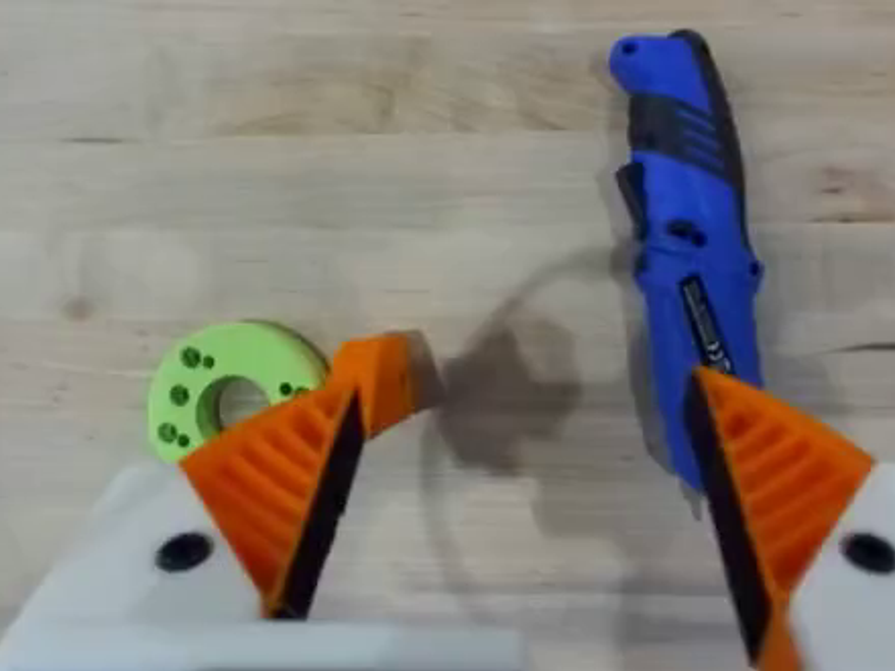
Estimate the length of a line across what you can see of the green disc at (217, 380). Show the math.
Physical size ~ 8.3 cm
Edges: (148, 416), (300, 338)
Size in pixels = sqrt((300 - 148)**2 + (416 - 338)**2) = 171 px
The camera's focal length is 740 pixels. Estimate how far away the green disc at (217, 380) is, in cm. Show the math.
Depth = focal length * physical size / size in pixels = 740 * 8.3 / 171 = 35.9 cm
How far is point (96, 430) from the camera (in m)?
0.38
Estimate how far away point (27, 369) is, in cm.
38.3
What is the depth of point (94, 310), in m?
0.38
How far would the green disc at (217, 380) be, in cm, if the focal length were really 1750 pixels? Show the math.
Depth = focal length * physical size / size in pixels = 1750 * 8.3 / 171 = 84.9 cm
